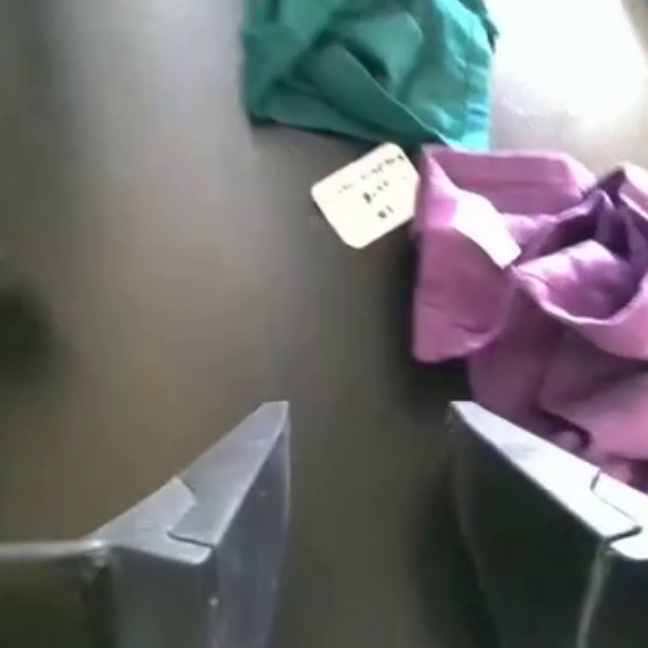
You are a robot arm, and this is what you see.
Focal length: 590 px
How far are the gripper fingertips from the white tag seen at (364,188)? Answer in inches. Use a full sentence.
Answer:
Measured from the fingertips, the white tag seen at (364,188) is 7.3 inches away.
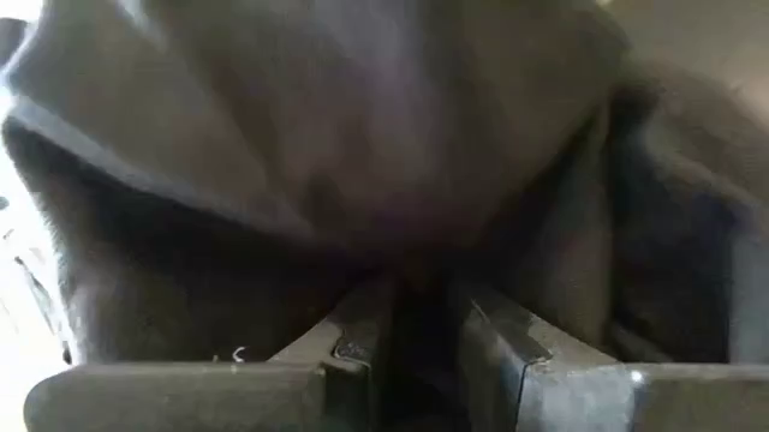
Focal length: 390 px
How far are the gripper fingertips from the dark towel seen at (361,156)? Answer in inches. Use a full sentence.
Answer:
Measured from the fingertips, the dark towel seen at (361,156) is 1.7 inches away.
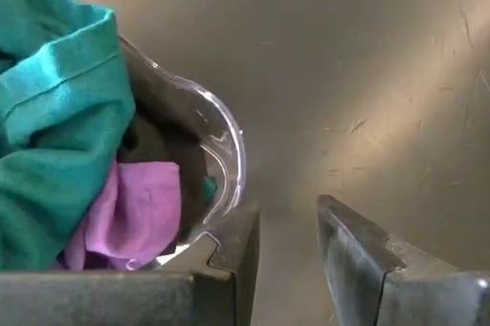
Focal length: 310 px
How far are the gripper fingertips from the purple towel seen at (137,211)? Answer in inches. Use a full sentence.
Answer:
Measured from the fingertips, the purple towel seen at (137,211) is 2.7 inches away.
